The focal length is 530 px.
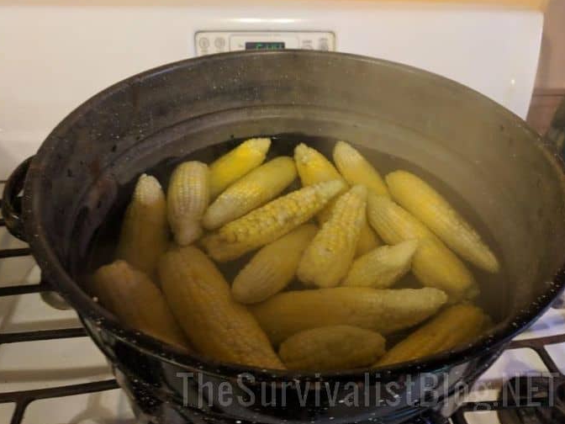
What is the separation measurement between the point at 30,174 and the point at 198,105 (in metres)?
0.25

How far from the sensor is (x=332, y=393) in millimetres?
319

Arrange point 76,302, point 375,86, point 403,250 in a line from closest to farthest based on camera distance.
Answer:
1. point 76,302
2. point 403,250
3. point 375,86

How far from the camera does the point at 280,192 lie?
0.63m

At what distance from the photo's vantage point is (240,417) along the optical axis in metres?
0.37

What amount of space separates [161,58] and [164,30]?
1.4 inches

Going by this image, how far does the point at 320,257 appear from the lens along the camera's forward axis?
521mm

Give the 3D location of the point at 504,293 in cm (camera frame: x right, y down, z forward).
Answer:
(21, 8, 51)

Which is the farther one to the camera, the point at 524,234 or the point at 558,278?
the point at 524,234

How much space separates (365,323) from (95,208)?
30 cm

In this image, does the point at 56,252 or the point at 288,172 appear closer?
the point at 56,252

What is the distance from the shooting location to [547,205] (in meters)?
0.48

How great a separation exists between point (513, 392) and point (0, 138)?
0.70 metres

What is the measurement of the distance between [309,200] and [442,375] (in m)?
0.27

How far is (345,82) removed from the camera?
2.05ft

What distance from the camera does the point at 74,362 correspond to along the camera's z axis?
577mm

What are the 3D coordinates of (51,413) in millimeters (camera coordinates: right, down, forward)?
(-228, 199, 526)

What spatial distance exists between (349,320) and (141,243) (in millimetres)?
231

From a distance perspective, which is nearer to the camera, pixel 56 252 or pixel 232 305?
pixel 56 252

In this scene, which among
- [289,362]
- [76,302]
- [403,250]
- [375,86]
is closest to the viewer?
[76,302]

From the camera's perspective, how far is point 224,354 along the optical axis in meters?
0.42

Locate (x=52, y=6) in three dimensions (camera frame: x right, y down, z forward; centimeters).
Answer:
(-28, -25, 64)

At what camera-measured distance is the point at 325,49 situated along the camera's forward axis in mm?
691
